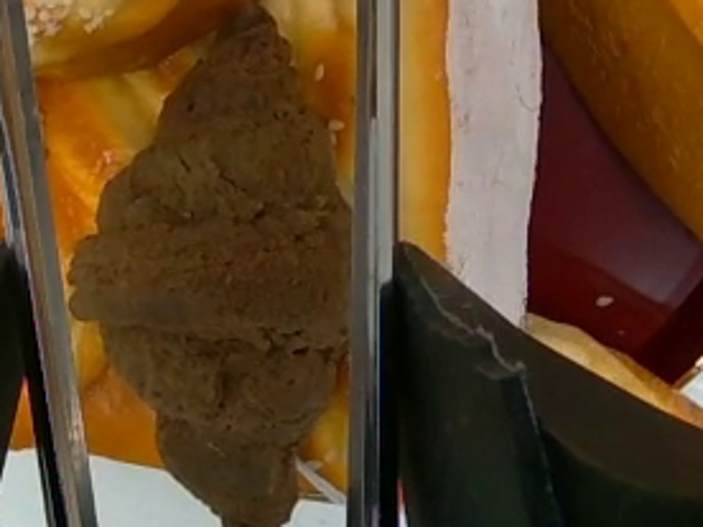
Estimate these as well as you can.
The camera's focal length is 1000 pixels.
<question>How much distance separates the camera from the brown croissant at column 227, row 266?</question>
<answer>20.4 cm</answer>
<question>Depth estimate for the surface at column 457, row 67, please.</question>
<answer>23.1 cm</answer>
